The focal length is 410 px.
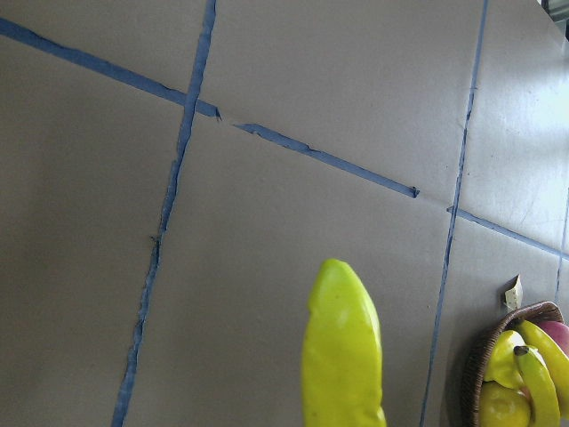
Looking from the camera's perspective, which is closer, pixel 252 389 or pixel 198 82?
pixel 198 82

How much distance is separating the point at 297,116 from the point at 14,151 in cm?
23.2

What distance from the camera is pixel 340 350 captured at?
154mm

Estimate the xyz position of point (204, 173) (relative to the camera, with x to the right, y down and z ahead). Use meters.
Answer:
(-0.065, -0.034, 0.335)

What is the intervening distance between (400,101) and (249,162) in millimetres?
224

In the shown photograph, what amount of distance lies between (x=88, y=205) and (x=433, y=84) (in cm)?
43.1

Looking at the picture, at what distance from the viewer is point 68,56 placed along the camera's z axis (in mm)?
272

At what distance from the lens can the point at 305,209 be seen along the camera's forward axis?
402mm

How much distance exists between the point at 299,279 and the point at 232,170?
12.6 centimetres

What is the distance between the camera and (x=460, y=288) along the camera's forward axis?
0.578 meters

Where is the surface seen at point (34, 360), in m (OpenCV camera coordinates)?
(-0.163, 0.094, 0.267)

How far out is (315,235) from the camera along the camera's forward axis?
41.1cm

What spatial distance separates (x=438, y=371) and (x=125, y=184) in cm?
46.9

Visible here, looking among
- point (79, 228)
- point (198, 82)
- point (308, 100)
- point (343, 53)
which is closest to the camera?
point (79, 228)

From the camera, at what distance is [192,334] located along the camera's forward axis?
13.16 inches

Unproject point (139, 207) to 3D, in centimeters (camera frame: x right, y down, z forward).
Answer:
(-10.7, -0.6, 30.5)

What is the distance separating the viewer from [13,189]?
257mm

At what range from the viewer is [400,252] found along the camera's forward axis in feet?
1.623

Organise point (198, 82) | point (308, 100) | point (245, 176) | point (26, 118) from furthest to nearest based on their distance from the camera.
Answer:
point (308, 100), point (245, 176), point (198, 82), point (26, 118)

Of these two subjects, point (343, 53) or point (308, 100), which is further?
point (343, 53)

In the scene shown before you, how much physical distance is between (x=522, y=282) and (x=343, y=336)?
0.668m

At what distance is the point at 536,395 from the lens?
52.4cm

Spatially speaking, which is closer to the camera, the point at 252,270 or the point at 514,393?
the point at 252,270
